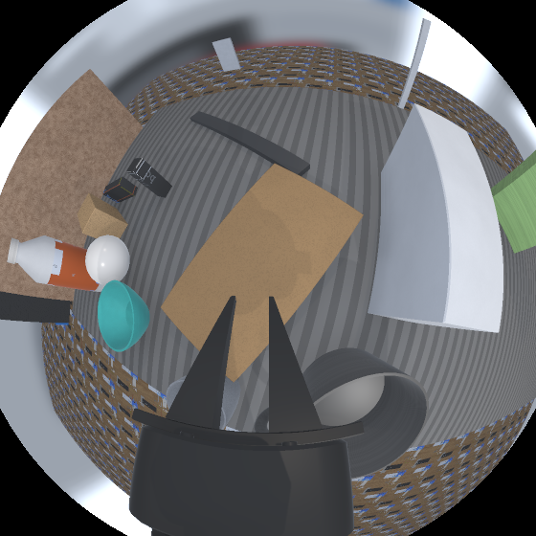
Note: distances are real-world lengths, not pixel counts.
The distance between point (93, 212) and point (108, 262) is 3.2 inches.
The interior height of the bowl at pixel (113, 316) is 1.5 inches.
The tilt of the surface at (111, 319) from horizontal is 66°.
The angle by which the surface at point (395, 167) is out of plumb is 0°.
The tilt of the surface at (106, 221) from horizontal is 90°.
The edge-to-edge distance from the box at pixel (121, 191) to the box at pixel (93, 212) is 0.4 inches.
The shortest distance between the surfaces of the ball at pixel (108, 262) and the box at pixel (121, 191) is 3.3 inches.
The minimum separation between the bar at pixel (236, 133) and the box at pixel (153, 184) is 4.2 inches.
